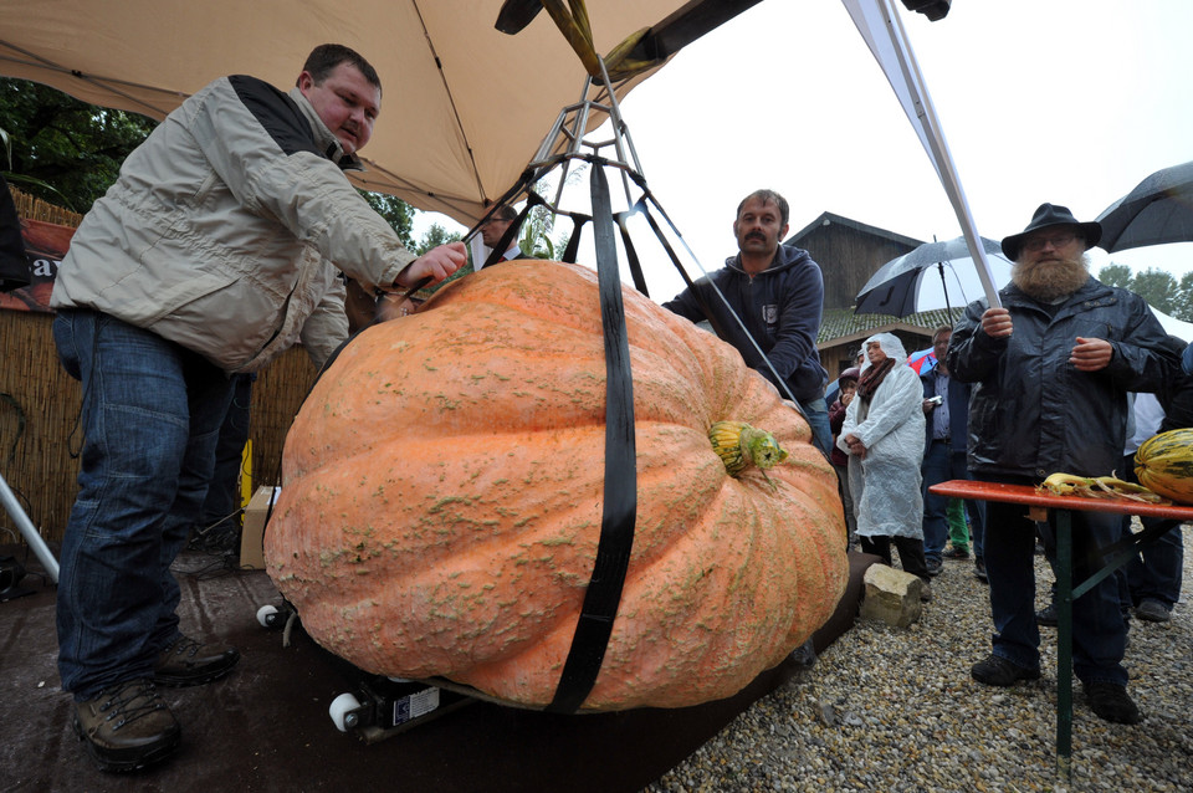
### what depth is the man in light jacket seen at (180, 343) at
The depth at the man in light jacket seen at (180, 343) is 1.51 m.

### what depth is the brown hiking boot seen at (127, 726) at
The depth at the brown hiking boot seen at (127, 726) is 1.28 m.

### what depth is the man holding umbrella seen at (1051, 431) at
The depth at the man holding umbrella seen at (1051, 431) is 2.25 m.

### what depth is the surface at (1105, 641) at
The depth at the surface at (1105, 641) is 2.10 m.

### what depth is the surface at (641, 628) at
The depth at the surface at (641, 628) is 1.05 m.

### what depth is the surface at (474, 13) at
The depth at the surface at (474, 13) is 3.09 m.

